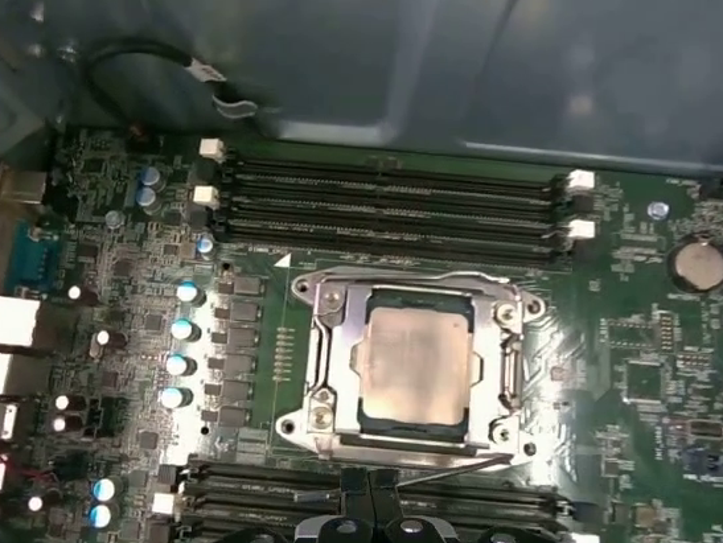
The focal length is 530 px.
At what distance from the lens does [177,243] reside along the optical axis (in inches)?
8.41

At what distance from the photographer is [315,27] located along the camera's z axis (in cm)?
16.3

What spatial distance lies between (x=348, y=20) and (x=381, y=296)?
0.327ft

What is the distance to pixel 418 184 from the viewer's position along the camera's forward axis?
0.725ft

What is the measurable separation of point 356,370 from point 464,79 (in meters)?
0.110

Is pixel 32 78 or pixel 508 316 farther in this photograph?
pixel 508 316

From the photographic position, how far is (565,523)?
190mm

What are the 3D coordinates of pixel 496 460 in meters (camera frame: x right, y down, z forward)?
(0.051, 0.071, 0.198)

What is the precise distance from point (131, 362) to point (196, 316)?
0.031m

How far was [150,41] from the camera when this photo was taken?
170 mm

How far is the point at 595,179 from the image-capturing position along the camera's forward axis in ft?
0.751

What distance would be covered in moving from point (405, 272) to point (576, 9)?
10.6 cm

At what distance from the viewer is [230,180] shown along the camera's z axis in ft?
0.687

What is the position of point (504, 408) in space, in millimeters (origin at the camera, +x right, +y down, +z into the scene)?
(54, 52, 200)

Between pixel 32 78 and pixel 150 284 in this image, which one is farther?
pixel 150 284

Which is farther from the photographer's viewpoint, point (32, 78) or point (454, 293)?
point (454, 293)

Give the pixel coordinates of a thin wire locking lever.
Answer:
[461, 472]

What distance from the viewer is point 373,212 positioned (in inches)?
8.61

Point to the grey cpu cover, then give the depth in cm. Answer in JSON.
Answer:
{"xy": [413, 286], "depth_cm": 21.1}
